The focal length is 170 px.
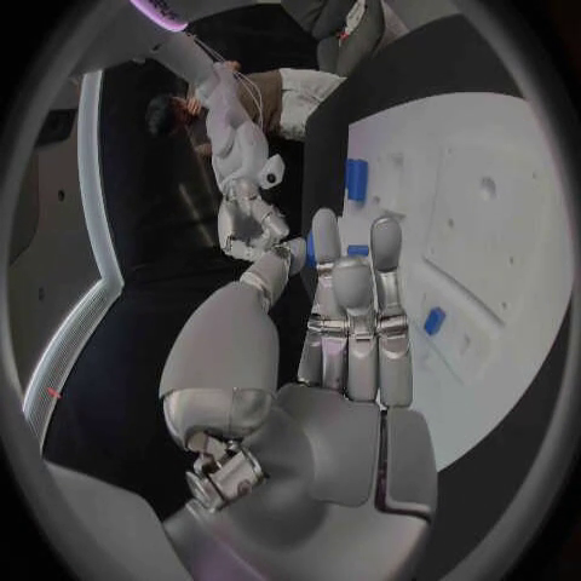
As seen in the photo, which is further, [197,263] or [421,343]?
[197,263]

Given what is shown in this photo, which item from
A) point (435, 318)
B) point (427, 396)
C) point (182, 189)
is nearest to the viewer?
point (435, 318)

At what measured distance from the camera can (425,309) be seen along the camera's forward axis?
0.520 feet

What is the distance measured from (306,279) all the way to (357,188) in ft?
1.584

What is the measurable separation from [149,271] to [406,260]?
6.412 ft

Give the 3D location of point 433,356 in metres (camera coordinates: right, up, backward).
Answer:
(0.171, -0.063, -0.149)

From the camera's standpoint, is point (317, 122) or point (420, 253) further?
point (317, 122)

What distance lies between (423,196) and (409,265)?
0.075 meters

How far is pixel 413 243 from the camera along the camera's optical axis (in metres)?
0.178

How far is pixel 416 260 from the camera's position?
17.4 cm

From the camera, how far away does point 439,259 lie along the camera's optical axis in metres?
0.134

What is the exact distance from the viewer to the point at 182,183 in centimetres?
95.3

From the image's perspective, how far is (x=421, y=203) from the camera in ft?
0.506

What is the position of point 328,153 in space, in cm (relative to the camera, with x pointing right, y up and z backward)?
(10.3, 32.3, -40.7)

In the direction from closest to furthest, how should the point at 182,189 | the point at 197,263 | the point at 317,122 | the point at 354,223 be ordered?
1. the point at 354,223
2. the point at 317,122
3. the point at 182,189
4. the point at 197,263

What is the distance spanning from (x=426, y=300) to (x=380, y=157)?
17.6 cm

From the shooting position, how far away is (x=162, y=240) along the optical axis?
112.7cm

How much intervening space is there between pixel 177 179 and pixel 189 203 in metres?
0.187

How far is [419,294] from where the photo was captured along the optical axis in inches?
6.61

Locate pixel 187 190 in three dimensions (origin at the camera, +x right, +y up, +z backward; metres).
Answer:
(-0.794, 0.602, -0.981)

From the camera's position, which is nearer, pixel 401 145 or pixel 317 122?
pixel 401 145

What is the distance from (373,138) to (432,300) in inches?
9.13

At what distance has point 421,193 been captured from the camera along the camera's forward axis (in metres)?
0.151
